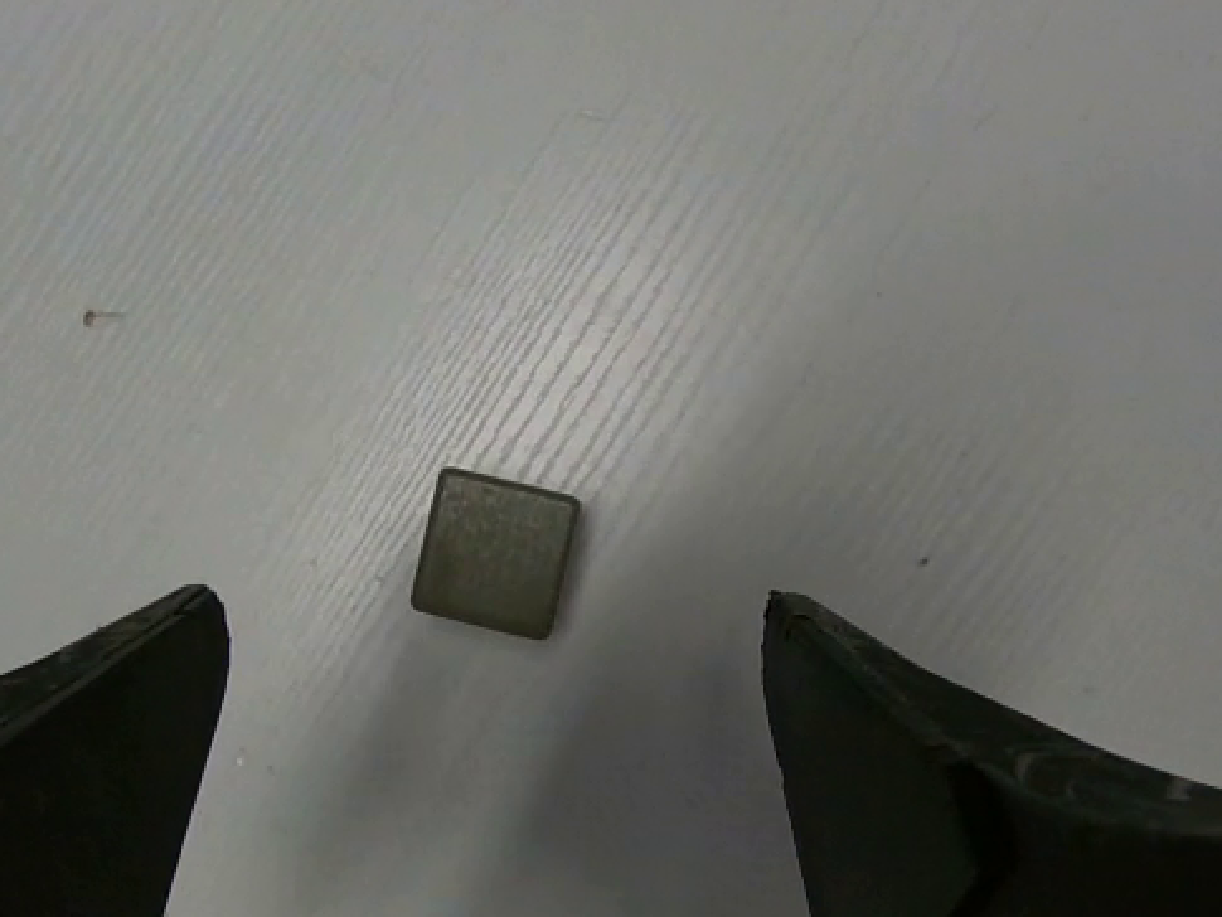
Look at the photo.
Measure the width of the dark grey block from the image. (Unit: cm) 2.9 cm.
